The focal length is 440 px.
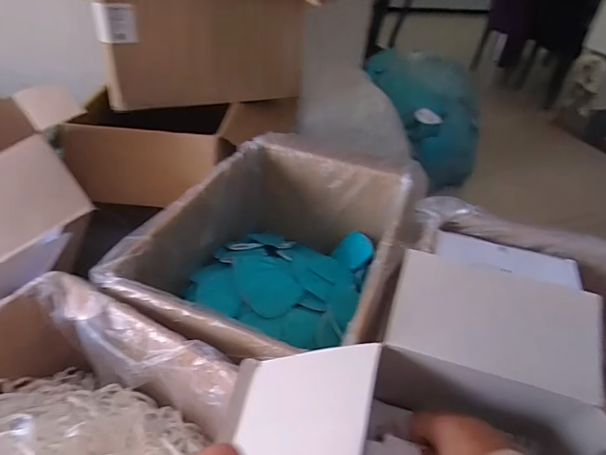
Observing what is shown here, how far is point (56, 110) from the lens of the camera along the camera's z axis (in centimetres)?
108.1

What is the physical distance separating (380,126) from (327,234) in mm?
665

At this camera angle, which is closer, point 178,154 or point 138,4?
point 138,4

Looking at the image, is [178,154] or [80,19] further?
[80,19]

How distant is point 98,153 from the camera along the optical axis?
124.0 centimetres

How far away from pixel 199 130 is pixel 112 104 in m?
0.26

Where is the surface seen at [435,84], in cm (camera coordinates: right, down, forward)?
(62.1, -66.9, 205.1)

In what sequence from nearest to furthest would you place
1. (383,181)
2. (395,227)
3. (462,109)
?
(395,227)
(383,181)
(462,109)

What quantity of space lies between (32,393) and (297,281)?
0.54 m

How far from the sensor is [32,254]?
0.83 m

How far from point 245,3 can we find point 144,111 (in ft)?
1.39

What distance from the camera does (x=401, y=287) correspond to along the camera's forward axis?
15.45 inches

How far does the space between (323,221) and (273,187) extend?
0.533 ft

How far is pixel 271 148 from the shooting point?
3.730 feet

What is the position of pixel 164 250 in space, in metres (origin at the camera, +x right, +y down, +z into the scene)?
(-0.264, 0.043, 0.831)

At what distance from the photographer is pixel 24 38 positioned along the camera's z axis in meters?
1.51

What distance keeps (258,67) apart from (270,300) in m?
0.73

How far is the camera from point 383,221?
3.585 feet

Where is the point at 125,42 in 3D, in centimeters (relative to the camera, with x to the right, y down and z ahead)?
(-46.2, -48.2, 113.9)

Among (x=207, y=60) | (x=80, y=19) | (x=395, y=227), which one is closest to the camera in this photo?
(x=395, y=227)

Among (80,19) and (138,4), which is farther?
(80,19)

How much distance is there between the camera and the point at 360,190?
1.09 metres

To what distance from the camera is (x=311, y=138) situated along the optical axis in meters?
1.52
